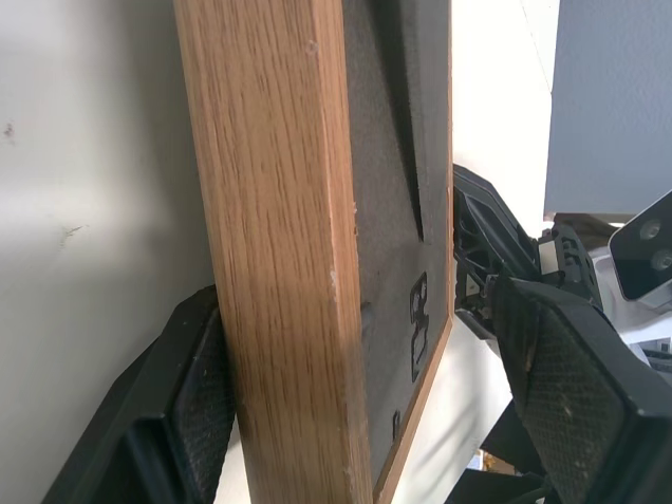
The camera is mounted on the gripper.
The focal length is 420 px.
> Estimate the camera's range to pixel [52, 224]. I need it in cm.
7.0 centimetres.
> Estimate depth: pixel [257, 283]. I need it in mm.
68 millimetres.
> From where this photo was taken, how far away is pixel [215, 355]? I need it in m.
0.072 metres.
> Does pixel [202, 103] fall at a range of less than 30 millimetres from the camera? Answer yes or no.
No.
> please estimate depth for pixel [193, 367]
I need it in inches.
2.5 inches.
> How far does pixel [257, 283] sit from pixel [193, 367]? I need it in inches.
0.6 inches.
